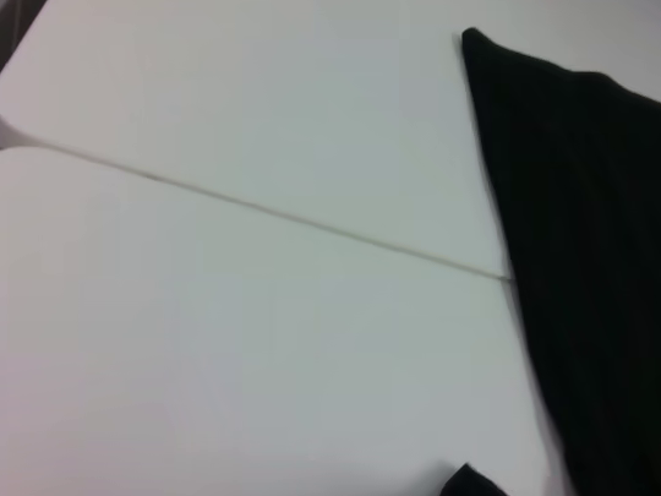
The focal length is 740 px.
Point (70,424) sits 252 mm from the camera.
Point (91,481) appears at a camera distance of 241 mm.
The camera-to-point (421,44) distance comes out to 553 mm.
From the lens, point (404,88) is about 497 mm away.
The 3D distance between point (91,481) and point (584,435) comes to 209 mm.
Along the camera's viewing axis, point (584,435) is 331 mm out.
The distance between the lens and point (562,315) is 383 mm.
